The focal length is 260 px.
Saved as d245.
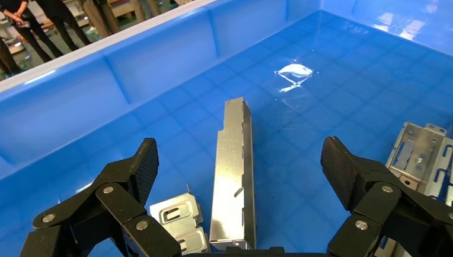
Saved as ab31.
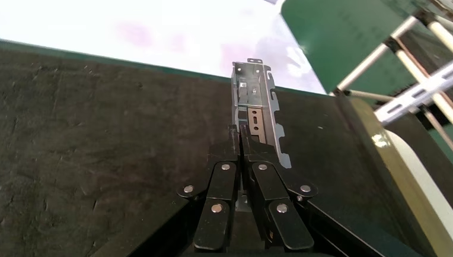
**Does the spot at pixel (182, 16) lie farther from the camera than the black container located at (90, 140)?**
yes

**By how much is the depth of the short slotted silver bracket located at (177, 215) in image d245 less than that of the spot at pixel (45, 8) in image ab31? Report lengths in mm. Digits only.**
223

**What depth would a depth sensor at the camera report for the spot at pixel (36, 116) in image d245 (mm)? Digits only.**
245

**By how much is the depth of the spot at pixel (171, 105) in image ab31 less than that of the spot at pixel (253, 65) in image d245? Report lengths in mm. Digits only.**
89

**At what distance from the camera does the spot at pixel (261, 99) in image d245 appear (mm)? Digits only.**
287

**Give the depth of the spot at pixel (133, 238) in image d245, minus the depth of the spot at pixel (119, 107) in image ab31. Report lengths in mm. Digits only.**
-138

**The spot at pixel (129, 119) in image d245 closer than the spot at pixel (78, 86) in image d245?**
no

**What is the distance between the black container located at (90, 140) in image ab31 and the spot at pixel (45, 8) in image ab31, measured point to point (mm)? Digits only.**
355

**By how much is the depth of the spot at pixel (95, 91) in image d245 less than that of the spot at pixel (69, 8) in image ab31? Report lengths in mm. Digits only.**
170

